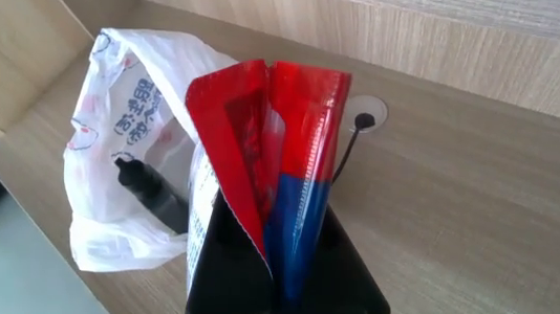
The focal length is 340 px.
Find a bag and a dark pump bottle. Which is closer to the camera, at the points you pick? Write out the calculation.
Bag: pixel (132, 122), depth ≈ 53.5 cm
Dark pump bottle: pixel (140, 177), depth ≈ 34.9 cm
Depths: 34.9 < 53.5
Answer: dark pump bottle
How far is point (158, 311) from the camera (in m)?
0.406
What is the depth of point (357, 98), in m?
0.458
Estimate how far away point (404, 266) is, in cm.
34.6
